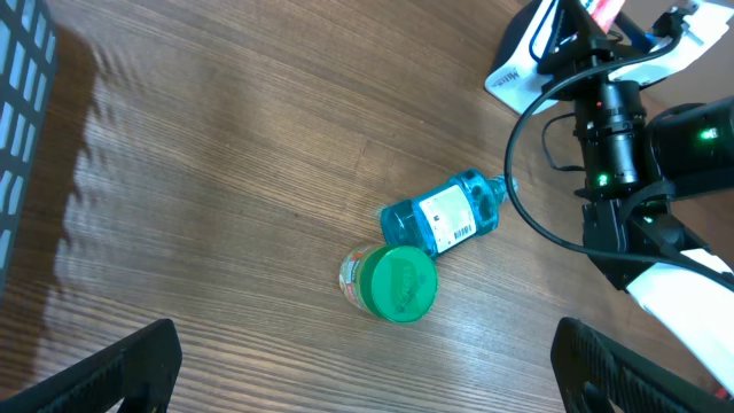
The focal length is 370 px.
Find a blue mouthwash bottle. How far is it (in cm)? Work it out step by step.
Pixel: (431, 221)
Opposite edges: (435, 189), (460, 242)
Size in the image = sqrt((460 - 435)**2 + (242 - 189)**2) = 59 px
Physical size ~ 6.5 cm
Depth = focal length * physical size / size in the image = 370 * 6.5 / 59 = 40.8 cm
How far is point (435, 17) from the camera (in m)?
0.458
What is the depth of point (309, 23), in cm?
39.3
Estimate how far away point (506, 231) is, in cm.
47.2
